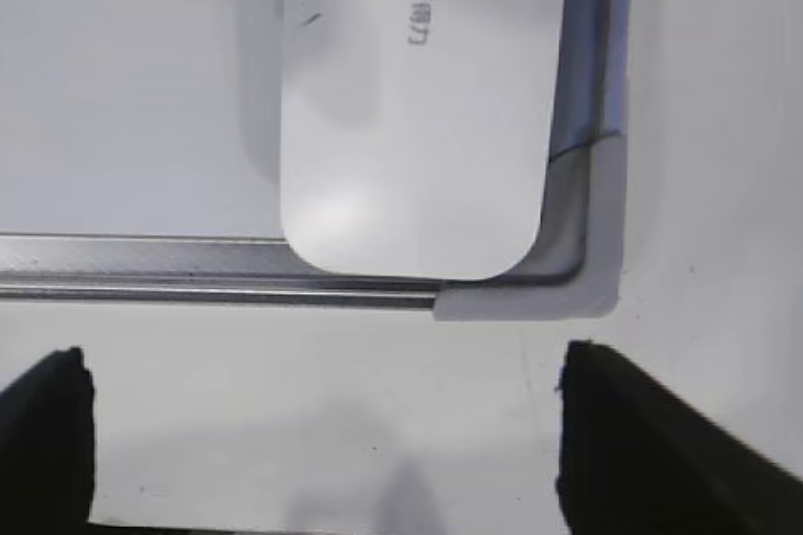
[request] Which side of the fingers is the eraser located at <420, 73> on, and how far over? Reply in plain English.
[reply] In the left-right direction, the eraser located at <420, 73> is displaced from the claw by 2.3 centimeters right.
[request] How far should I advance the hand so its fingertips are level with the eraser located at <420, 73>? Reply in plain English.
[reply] Depth-wise, along the approach, the eraser located at <420, 73> lies in front of the fingers by 8.1 centimeters.
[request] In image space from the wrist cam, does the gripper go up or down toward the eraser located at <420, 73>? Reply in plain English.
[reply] In image space, the end effector points at the eraser located at <420, 73> after moving up.
